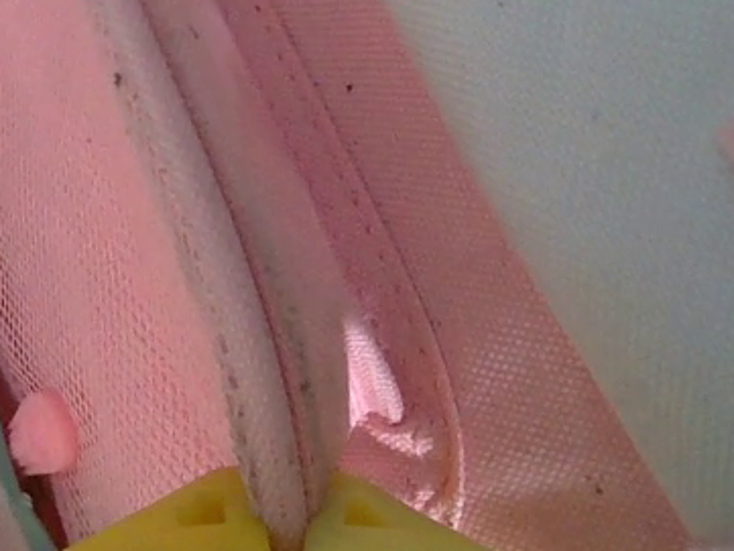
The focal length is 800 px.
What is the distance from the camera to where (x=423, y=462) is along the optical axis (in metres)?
0.12

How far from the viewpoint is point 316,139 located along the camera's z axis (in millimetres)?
121

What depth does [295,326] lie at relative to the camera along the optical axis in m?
0.09

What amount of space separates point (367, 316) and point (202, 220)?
40 millimetres

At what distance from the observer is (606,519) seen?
0.11m

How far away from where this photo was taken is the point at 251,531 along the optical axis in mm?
77

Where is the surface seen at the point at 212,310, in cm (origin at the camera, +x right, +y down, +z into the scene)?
(-1.6, 0.4, 8.3)

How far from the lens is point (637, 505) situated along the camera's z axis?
4.21 inches

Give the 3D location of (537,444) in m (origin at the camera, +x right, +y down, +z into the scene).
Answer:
(0.023, 0.023, 0.114)

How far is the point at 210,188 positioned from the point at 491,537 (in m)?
0.07

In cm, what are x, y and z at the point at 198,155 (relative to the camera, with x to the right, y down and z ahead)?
(-1.9, -1.3, 8.8)

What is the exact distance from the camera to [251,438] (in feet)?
0.26

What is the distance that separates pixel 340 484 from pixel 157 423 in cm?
2.8

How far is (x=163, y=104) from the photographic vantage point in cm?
8.8

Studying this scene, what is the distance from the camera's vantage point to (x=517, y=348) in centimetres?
11.2
